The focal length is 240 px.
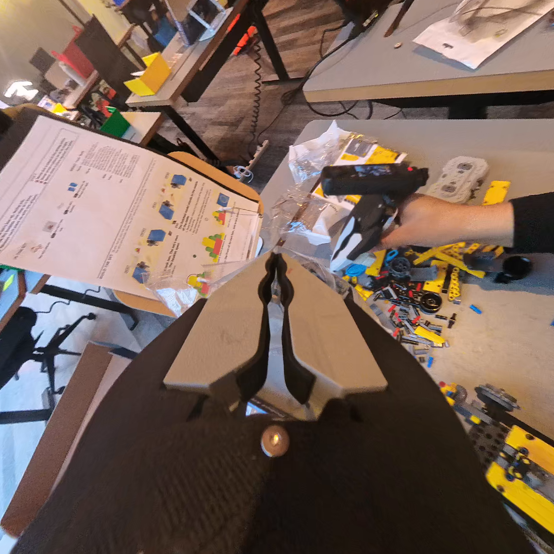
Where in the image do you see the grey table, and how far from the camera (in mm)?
(497, 345), 328 mm

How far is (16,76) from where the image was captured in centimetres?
344.9

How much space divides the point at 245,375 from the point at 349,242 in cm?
33.4

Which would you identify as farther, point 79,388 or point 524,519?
point 79,388

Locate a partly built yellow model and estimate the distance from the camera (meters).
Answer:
(524, 476), 0.246 meters

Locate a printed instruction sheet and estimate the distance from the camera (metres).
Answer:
(118,209), 0.418 metres

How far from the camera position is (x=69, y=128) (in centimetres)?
43.8

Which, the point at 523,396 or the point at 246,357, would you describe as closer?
the point at 246,357

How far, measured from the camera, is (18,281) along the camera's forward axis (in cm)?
130.4

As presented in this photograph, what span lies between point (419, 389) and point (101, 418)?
0.081 m

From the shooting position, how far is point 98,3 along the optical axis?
12.545ft

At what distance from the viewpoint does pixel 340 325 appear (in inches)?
3.29

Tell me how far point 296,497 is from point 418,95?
2.217 feet

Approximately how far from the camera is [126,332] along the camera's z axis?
1.874 metres

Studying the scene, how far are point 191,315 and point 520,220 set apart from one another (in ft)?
1.180

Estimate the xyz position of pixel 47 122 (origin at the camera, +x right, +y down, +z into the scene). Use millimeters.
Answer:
(-421, -283, 431)

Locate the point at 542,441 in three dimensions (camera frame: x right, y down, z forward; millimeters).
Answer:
(287, 178, 253)

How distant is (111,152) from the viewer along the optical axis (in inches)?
17.47

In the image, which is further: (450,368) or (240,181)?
(240,181)

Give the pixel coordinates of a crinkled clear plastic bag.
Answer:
(295,215)

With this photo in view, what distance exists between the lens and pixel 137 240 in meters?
0.416
